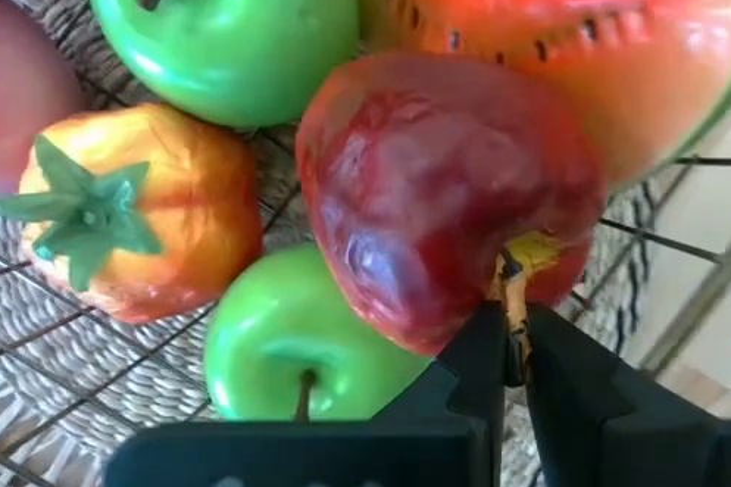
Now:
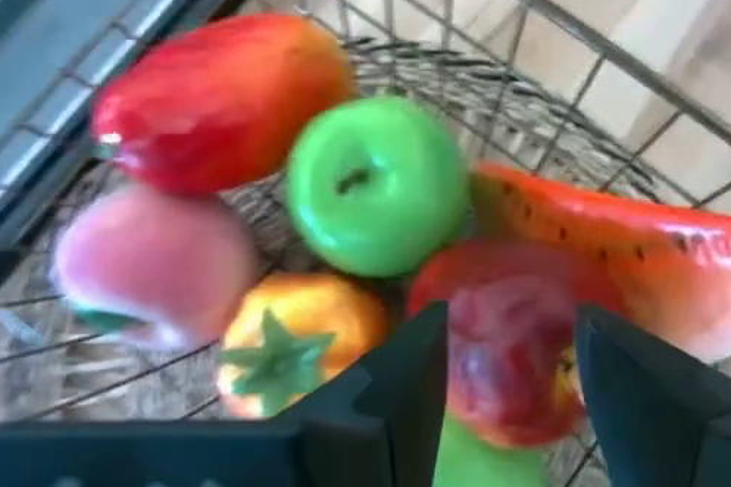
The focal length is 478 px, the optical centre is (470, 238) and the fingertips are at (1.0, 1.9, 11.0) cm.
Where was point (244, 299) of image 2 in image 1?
[37, 136]
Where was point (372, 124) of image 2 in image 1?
out of view
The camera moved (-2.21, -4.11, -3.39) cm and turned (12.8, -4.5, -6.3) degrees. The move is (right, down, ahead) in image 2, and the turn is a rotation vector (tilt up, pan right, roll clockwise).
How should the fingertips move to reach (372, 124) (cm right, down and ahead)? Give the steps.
Same point in image 1: out of view, so can't triangulate
Estimated depth ≈ 18.0 cm
Right of the camera = (x - centre x) * depth / focal length = (372 - 470) * 18.0 / 478 = -3.7 cm
Down from the camera = (y - centre y) * depth / focal length = (124 - 238) * 18.0 / 478 = -4.3 cm
Offset = (right, down, depth) - fingertips = (-3.7, -4.3, 18.0) - (1.0, 1.9, 11.0) = (-4.7, -6.2, 7.0) cm
If I closed now, would that point be between the fingertips? no
